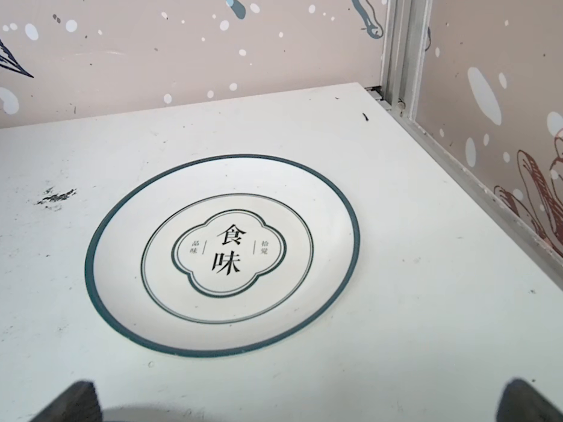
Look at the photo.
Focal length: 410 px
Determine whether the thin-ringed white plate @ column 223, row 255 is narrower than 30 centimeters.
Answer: yes
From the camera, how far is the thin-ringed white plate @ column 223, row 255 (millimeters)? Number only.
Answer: 287
